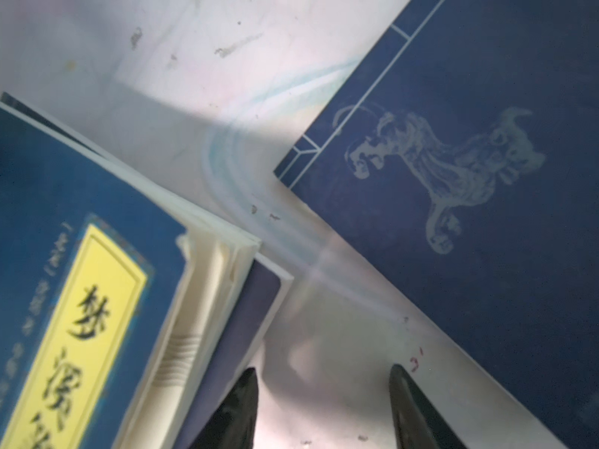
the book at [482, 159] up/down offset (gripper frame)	up 7 cm
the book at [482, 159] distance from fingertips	10 cm
